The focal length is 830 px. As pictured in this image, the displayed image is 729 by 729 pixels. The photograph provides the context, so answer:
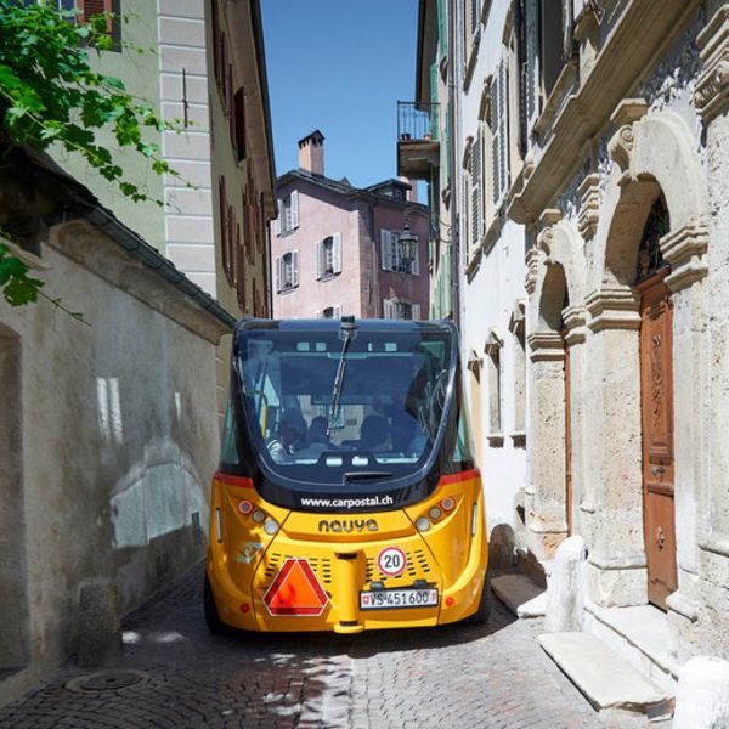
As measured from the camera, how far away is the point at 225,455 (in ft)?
21.3

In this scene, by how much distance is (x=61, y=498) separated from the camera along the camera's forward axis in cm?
575

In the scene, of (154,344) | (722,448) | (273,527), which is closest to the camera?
(722,448)

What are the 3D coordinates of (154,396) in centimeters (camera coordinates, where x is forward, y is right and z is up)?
(851, -215, -33)

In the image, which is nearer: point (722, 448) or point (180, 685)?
point (722, 448)

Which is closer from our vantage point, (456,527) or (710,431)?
(710,431)

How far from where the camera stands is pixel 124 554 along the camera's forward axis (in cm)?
716

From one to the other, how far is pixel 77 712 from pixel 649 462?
424cm

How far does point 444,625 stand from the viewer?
6.84m

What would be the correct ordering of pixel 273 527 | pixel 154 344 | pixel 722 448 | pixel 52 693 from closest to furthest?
pixel 722 448 < pixel 52 693 < pixel 273 527 < pixel 154 344

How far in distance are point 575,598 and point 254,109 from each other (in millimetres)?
17290

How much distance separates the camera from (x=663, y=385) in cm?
588

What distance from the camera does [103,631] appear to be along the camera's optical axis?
5715mm

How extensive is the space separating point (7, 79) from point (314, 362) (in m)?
3.81

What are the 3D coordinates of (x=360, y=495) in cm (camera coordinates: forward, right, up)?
(604, -3, -95)

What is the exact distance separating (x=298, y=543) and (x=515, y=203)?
4725mm

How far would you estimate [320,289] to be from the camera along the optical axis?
3375cm

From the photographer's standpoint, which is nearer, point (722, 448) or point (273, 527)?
point (722, 448)

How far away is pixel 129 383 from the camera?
7562 mm

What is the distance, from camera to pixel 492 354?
12352mm

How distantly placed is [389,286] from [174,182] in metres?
20.8

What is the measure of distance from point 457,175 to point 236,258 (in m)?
4.70

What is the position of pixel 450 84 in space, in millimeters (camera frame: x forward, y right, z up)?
(16594, 1717, 5614)
